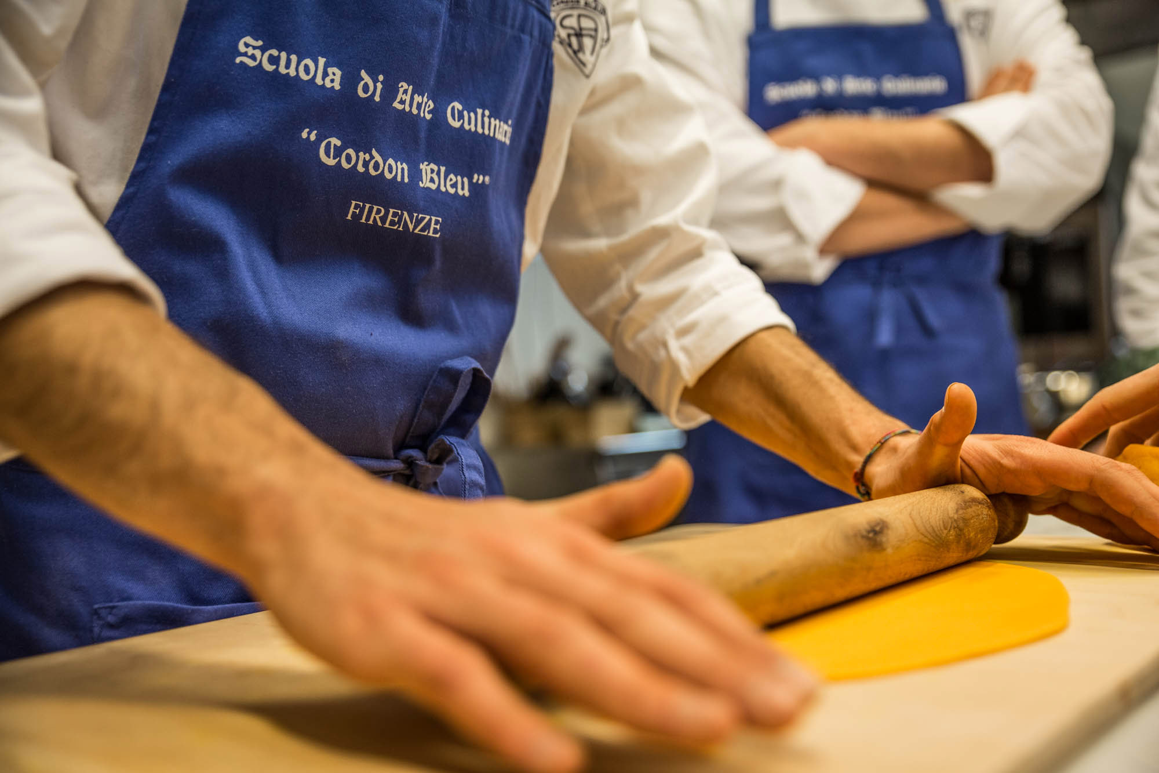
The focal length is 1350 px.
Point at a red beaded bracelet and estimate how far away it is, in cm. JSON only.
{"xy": [864, 463], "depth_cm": 95.4}
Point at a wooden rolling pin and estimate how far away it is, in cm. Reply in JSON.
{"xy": [840, 548], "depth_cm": 72.8}
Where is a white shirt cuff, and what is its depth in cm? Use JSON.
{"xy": [699, 343], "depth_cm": 104.8}
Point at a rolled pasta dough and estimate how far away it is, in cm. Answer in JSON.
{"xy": [928, 621], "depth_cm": 70.3}
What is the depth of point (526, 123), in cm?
98.4
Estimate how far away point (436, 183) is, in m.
0.892
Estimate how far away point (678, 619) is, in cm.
53.7
